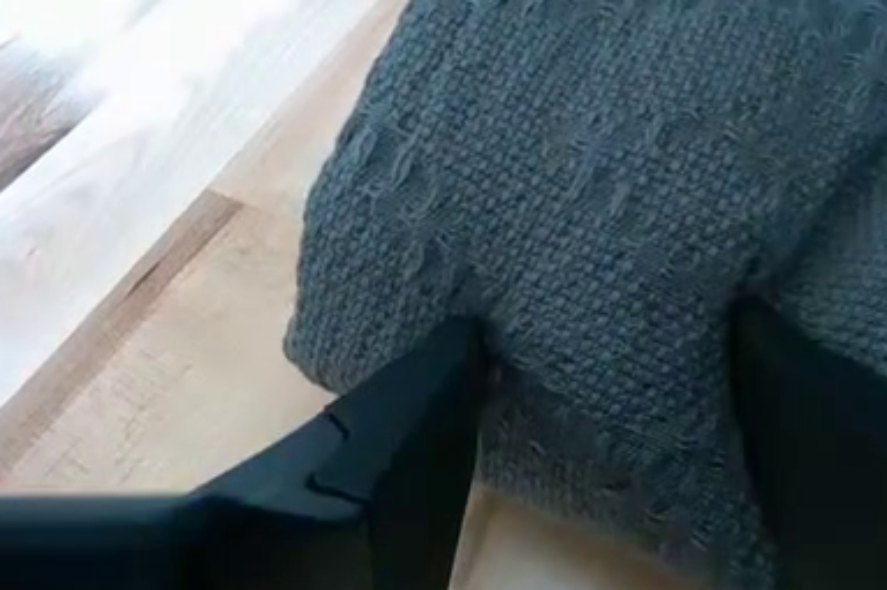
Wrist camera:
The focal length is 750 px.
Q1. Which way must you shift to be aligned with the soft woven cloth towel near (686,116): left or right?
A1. right

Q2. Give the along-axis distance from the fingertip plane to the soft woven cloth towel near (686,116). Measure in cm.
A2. 2.0 cm

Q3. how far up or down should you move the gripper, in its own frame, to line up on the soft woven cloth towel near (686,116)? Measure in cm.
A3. up: 3.1 cm

